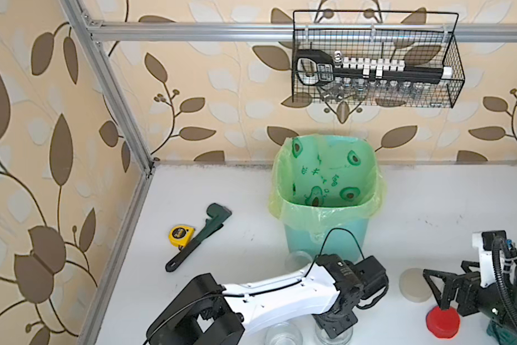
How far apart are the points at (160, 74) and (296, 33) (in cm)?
37.4
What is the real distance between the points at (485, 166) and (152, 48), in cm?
96.5
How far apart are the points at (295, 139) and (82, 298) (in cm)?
62.1
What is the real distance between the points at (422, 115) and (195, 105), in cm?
61.9
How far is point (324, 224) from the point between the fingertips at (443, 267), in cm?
23.9
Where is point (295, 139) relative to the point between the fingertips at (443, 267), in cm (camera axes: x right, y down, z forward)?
-28.5, -26.6, 15.7
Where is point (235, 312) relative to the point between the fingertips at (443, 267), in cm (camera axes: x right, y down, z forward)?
-33.4, 0.9, -28.7
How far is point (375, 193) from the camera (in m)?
0.818
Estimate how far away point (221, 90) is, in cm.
107.2
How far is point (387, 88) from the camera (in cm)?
89.8
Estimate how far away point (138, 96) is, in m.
1.094
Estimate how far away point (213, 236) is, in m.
1.070
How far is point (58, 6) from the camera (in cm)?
87.5
